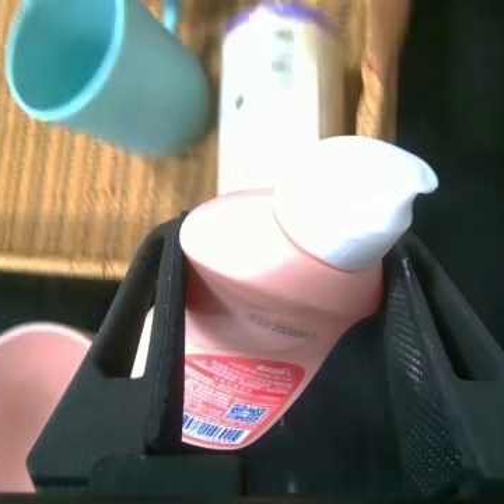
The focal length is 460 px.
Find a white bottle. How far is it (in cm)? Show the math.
Pixel: (277, 84)
Edge pixels: (220, 97), (342, 100)
Span in the image = √((342 - 220)² + (100 - 97)²) = 122 px
Physical span ≈ 6.0 cm
Distance = focal length × physical span / span in the image = 460 × 6.0 / 122 = 22.6 cm
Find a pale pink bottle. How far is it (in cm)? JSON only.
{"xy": [263, 308], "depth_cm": 9.7}
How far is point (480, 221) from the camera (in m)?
0.23
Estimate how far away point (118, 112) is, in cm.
22.3
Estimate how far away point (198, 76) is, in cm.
26.5
